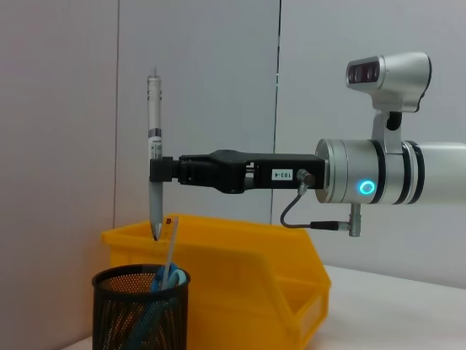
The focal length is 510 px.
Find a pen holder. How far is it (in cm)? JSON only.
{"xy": [139, 321], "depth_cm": 41.5}
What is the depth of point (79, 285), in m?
0.56
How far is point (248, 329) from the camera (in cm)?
49.4
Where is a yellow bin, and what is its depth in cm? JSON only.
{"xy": [259, 286], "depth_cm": 48.3}
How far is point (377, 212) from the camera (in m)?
0.88
